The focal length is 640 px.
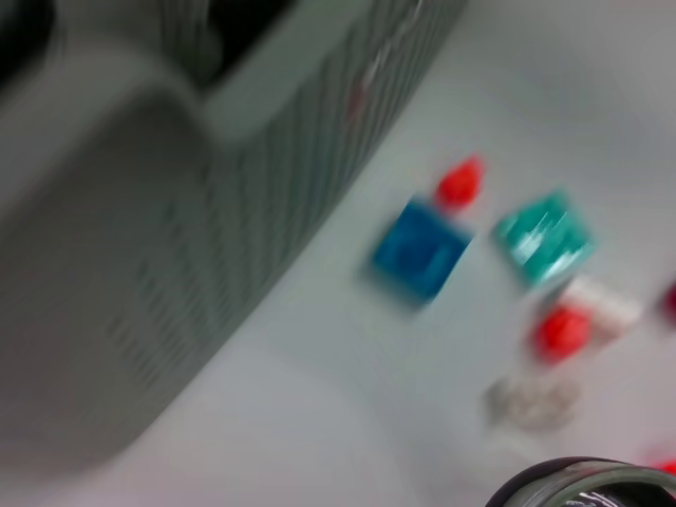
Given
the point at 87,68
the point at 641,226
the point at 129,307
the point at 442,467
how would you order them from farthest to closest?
the point at 641,226
the point at 442,467
the point at 129,307
the point at 87,68

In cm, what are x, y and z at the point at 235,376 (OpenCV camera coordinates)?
(-3.9, 4.8, 26.0)

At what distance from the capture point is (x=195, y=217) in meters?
0.140

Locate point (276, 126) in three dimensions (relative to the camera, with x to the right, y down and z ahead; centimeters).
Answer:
(-1.3, -3.0, 14.6)

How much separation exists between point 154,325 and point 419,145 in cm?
18.3

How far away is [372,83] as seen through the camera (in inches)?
7.74

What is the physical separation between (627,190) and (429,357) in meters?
0.132

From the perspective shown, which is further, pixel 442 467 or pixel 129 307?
pixel 442 467

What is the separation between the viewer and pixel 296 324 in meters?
0.271

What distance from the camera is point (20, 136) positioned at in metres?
0.076

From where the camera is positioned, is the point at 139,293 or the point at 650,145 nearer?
the point at 139,293

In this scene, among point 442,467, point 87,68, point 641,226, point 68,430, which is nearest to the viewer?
point 87,68

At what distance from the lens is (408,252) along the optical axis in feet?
0.917

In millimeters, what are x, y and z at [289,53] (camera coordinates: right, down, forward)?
(-8, -39, 122)

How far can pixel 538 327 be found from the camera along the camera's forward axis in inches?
11.07

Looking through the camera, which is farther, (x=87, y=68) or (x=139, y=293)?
(x=139, y=293)

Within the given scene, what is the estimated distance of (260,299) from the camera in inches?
10.31

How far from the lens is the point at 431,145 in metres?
0.309

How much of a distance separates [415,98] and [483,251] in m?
0.084

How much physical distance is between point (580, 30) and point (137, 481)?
304 mm

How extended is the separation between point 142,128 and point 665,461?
0.870 feet

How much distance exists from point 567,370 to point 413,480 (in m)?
0.083

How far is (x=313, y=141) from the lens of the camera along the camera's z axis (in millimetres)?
179
